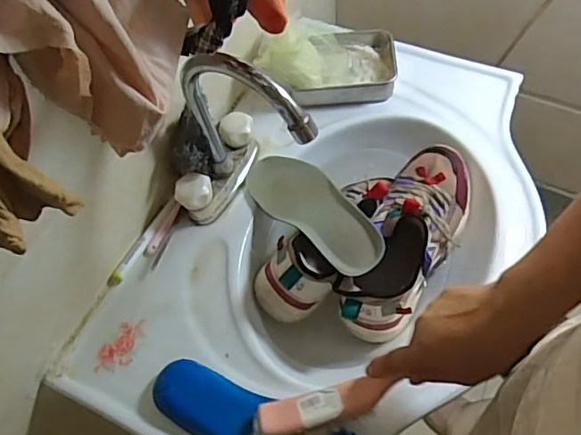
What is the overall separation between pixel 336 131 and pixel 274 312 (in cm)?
25.3

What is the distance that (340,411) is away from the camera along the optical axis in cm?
47.5

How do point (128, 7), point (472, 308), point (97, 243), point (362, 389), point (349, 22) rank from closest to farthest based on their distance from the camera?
point (128, 7) → point (472, 308) → point (362, 389) → point (97, 243) → point (349, 22)

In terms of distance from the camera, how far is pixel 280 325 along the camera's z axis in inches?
24.03

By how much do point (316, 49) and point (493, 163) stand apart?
0.28 metres

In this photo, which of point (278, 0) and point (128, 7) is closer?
point (128, 7)

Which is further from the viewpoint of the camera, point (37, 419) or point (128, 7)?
point (37, 419)

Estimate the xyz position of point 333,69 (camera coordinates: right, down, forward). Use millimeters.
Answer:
(60, -207, 744)

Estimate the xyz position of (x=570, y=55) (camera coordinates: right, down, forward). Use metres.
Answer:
(0.415, -0.240, 0.786)

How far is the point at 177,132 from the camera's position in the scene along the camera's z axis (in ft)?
2.01

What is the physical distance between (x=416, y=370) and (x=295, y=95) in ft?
1.29

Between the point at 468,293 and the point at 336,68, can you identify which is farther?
the point at 336,68

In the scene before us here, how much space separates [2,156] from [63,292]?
369 millimetres

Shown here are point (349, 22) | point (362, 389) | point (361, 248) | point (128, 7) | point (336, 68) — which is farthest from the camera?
point (349, 22)

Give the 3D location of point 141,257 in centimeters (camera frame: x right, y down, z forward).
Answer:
(-17.3, 4.6, 61.6)

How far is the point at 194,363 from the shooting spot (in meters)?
0.55

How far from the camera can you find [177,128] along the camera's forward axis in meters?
0.61

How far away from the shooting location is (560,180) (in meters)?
1.03

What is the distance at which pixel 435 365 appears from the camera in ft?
1.40

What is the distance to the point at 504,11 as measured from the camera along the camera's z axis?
2.694 ft

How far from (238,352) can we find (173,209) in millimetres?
187

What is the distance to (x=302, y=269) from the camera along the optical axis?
0.54m

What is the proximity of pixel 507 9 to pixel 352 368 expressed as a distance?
0.60 metres
